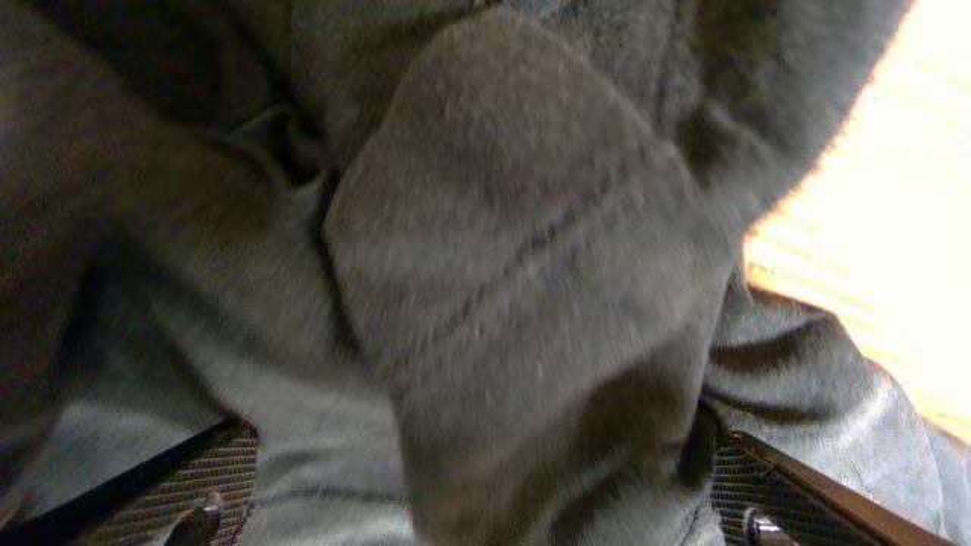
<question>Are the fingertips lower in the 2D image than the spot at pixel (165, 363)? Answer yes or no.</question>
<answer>Yes.</answer>
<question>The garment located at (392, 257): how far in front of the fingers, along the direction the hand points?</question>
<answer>Estimated 0.8 inches.</answer>
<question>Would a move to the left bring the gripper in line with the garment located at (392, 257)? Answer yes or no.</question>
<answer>yes</answer>
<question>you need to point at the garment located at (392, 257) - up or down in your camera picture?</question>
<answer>Up, toward the garment located at (392, 257).</answer>
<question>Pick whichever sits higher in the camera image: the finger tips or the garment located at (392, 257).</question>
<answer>In the camera image, the garment located at (392, 257) appears higher than the finger tips.</answer>
